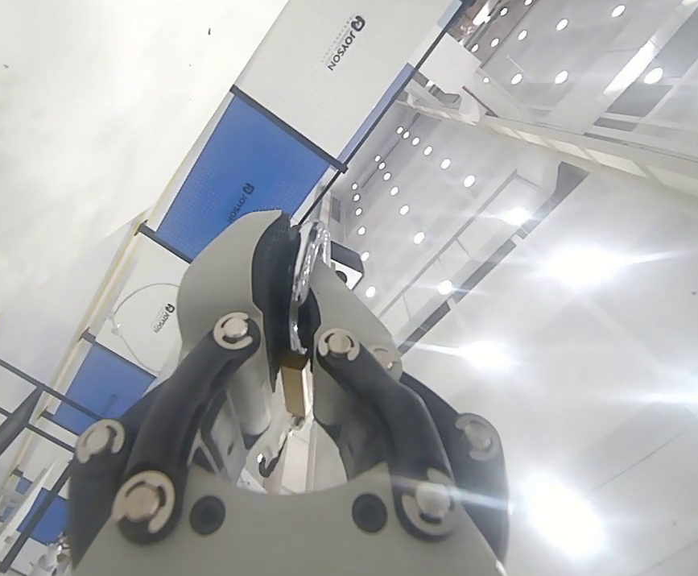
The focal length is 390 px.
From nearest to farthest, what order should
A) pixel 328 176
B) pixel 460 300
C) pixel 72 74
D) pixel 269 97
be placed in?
pixel 72 74
pixel 269 97
pixel 328 176
pixel 460 300

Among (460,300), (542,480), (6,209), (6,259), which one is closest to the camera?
(6,209)

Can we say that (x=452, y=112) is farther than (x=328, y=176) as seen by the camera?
Yes

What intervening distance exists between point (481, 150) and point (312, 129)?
4617mm

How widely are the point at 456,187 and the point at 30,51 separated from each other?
23.479 ft

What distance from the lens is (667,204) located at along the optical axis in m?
4.839

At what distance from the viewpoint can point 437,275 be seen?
21.833 ft

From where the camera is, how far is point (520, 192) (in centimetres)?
604.8

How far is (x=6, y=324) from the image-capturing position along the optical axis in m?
1.938

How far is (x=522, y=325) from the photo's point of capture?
5.588m

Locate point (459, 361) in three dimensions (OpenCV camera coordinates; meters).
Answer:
(1.619, 1.072, 6.028)

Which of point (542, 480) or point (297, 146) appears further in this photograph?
point (542, 480)

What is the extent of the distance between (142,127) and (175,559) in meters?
0.380

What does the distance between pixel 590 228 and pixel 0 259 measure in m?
6.187

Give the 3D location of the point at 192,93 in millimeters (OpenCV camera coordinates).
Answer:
(-181, -225, 408)

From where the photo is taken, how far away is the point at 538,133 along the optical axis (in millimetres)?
5884

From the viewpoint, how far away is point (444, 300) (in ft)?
21.120

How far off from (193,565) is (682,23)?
6868 mm

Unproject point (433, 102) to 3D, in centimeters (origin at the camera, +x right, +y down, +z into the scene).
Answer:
(161.2, -349.0, 715.9)

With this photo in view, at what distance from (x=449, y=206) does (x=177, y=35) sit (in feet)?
22.607

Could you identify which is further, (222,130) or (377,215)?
(377,215)

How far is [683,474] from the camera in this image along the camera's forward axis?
397.6 centimetres

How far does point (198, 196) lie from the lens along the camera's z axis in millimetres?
3118
